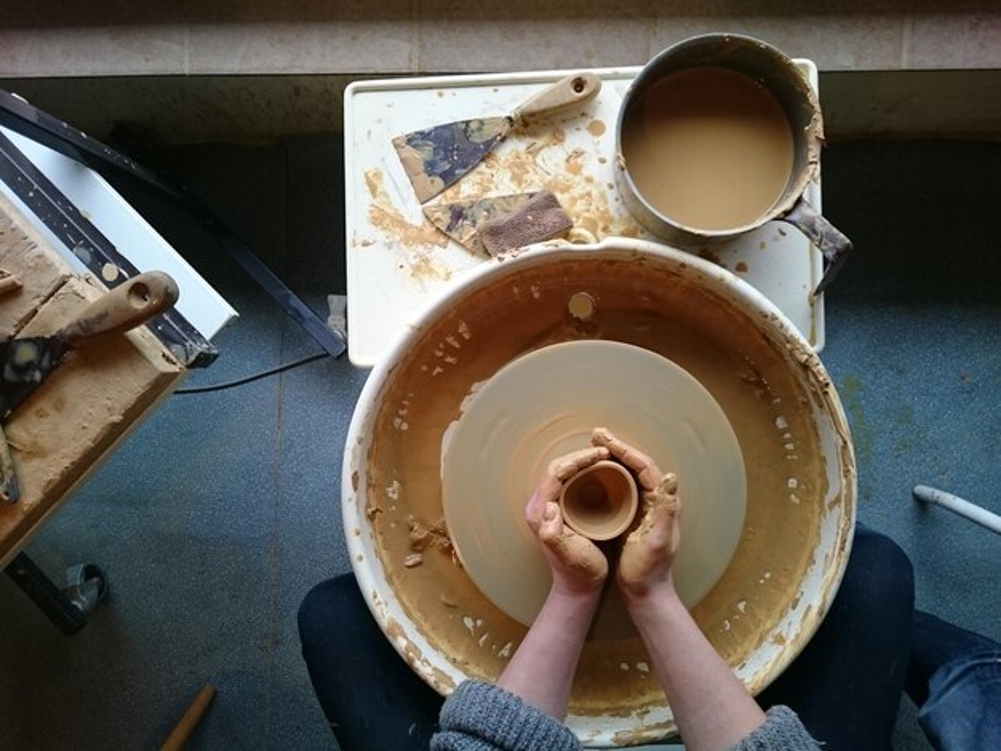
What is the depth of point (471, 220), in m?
1.036
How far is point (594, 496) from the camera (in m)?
1.043
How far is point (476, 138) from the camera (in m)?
1.049
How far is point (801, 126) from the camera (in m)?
0.966
